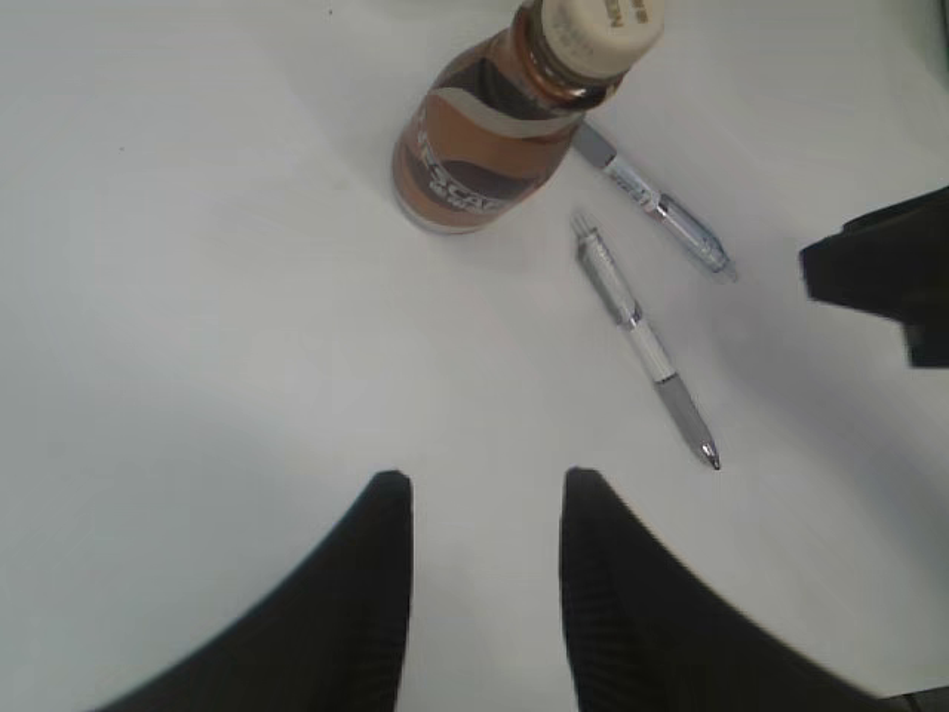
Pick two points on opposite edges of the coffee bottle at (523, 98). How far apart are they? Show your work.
True size ≈ 4.8 cm
Endpoints: (465, 53), (571, 136)
Size in pixels = √((571 - 465)² + (136 - 53)²) = 135 px
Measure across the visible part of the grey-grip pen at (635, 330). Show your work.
True size ≈ 14.7 cm
Endpoints: (573, 217), (710, 465)
Size in pixels = √((710 - 573)² + (465 - 217)²) = 283 px
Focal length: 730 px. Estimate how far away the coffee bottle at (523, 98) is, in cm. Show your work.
Distance from the camera = focal length · true size / size in pixels = 730 · 4.8 / 135 = 26.0 cm
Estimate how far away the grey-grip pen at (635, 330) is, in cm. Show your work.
Distance from the camera = focal length · true size / size in pixels = 730 · 14.7 / 283 = 37.9 cm
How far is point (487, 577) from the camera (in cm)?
33.6
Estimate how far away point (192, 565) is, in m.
0.295
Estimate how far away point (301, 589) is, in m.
0.083
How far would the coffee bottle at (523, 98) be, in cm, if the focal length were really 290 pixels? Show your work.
Distance from the camera = focal length · true size / size in pixels = 290 · 4.8 / 135 = 10.3 cm
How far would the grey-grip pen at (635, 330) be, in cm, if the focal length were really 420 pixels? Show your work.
Distance from the camera = focal length · true size / size in pixels = 420 · 14.7 / 283 = 21.8 cm
